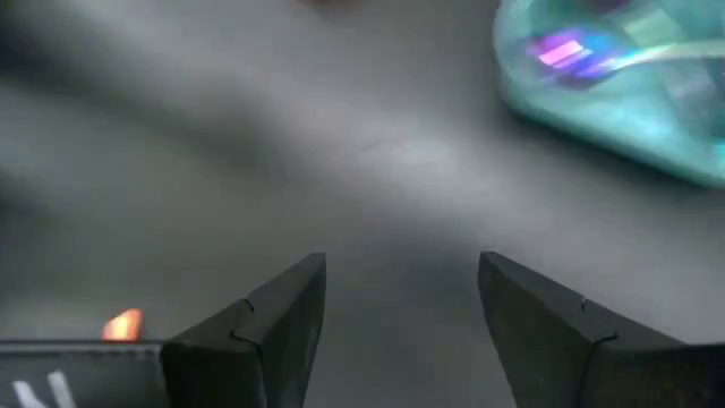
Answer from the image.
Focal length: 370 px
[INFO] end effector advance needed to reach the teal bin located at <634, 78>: 17.8 centimeters
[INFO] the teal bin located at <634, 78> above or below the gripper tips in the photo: above
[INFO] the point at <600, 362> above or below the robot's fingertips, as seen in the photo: below
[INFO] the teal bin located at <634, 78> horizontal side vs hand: right
